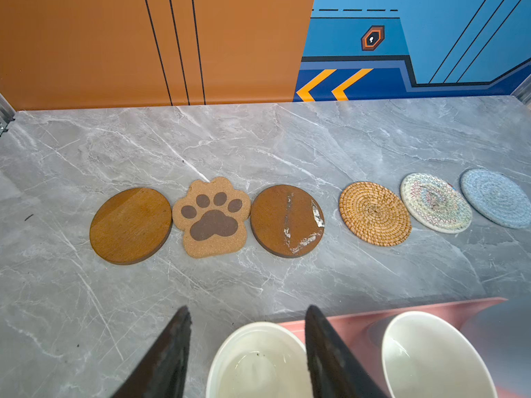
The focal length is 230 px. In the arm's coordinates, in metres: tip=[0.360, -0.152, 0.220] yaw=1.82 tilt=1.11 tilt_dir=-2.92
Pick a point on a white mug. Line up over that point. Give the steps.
White mug: at (258, 364)
Going straight down, the gripper lands at: (237, 345)
Gap right in the picture ~ 0.027 m
Gap up in the picture ~ -0.009 m
Picture right, in the arm's axes = (cos(yaw), sin(yaw)) = (cos(1.82), sin(1.82)) = (-0.247, 0.969)
Picture up, in the arm's axes = (-sin(yaw), cos(yaw)) = (-0.969, -0.247)
Move = gap right * picture right + gap up * picture up = 0.027 * (-0.247, 0.969) + (-0.009) * (-0.969, -0.247) = (0.002, 0.028) m
Target = tip + move = (0.360, -0.152) + (0.002, 0.028) = (0.362, -0.124) m
Distance to move = sqrt(0.002**2 + 0.028**2) = 0.028 m
Lined up before moving (within 0.02 m)? 0.028 >= 0.02, so no
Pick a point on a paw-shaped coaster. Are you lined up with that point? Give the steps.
Paw-shaped coaster: at (211, 218)
Going straight down, the gripper lands at: (237, 345)
Gap right in the picture ~ -0.039 m
Gap up in the picture ~ 0.155 m
Picture right, in the arm's axes = (cos(yaw), sin(yaw)) = (cos(1.82), sin(1.82)) = (-0.247, 0.969)
Picture up, in the arm's axes = (-sin(yaw), cos(yaw)) = (-0.969, -0.247)
Move = gap right * picture right + gap up * picture up = -0.039 * (-0.247, 0.969) + 0.155 * (-0.969, -0.247) = (-0.141, -0.076) m
Target = tip + move = (0.360, -0.152) + (-0.141, -0.076) = (0.219, -0.228) m
Distance to move = sqrt((-0.141)**2 + (-0.076)**2) = 0.160 m
Lined up (within 0.02 m)? 0.160 >= 0.02, so no
